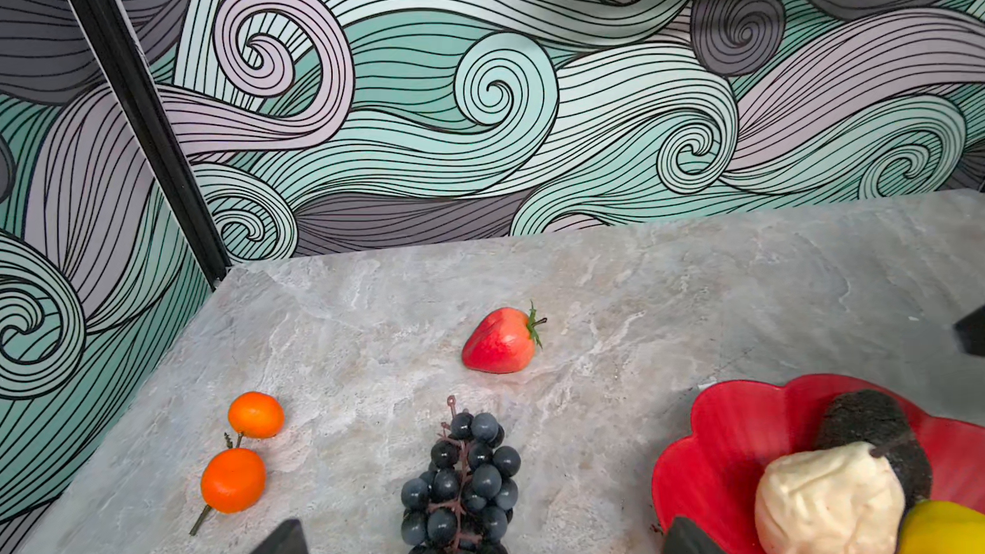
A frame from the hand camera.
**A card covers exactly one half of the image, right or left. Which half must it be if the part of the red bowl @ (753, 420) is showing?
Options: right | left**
left

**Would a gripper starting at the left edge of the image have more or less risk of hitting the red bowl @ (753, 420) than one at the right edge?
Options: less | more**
less

